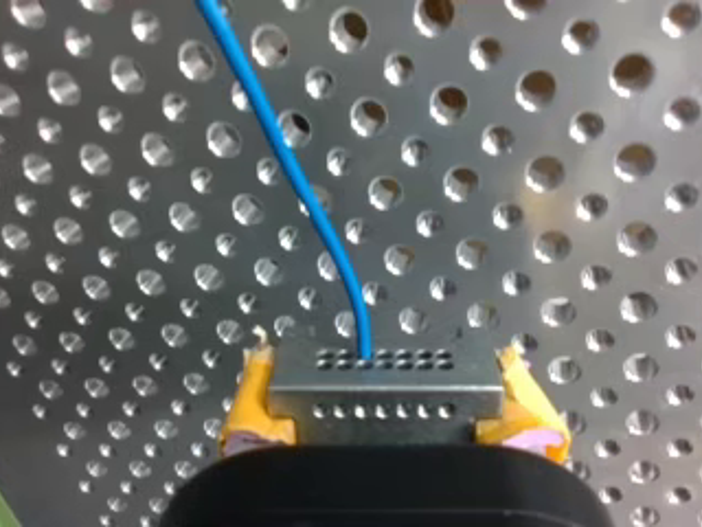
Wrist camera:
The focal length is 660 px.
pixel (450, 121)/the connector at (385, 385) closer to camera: the connector at (385, 385)
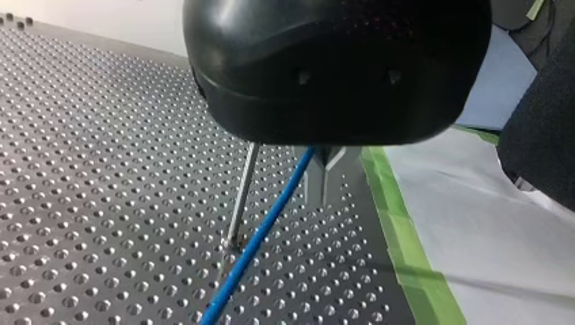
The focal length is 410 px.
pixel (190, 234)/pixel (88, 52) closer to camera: pixel (190, 234)
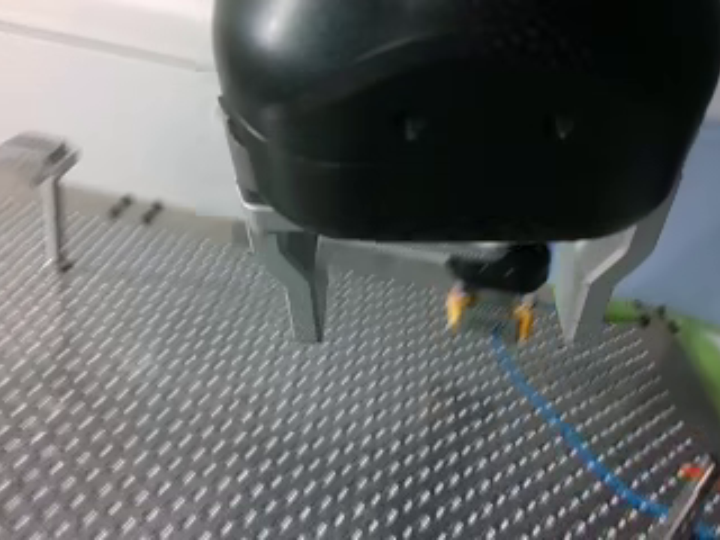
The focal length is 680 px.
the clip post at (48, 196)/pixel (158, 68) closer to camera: the clip post at (48, 196)
